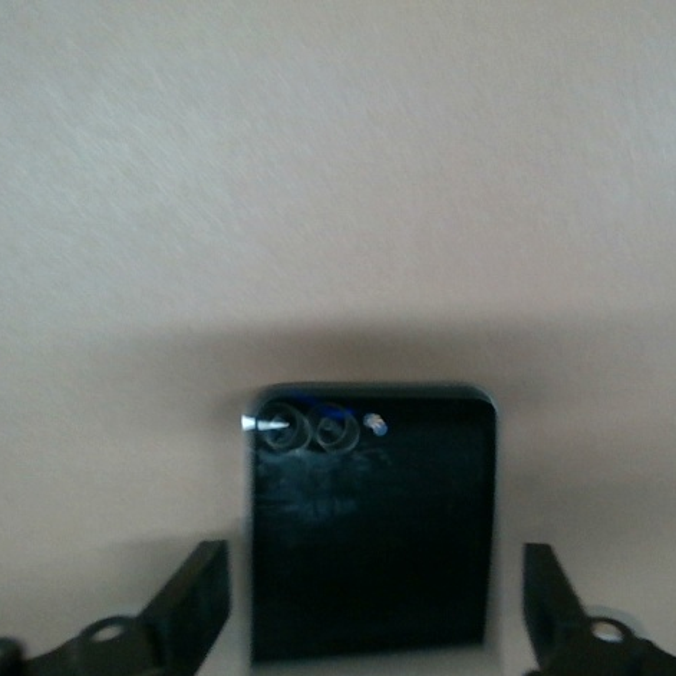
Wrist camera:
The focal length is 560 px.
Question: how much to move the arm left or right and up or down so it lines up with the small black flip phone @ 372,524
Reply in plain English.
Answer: Approximately 0.000 m to the left and 0.015 m up.

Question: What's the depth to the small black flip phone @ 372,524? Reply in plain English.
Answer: Around 0.153 m.

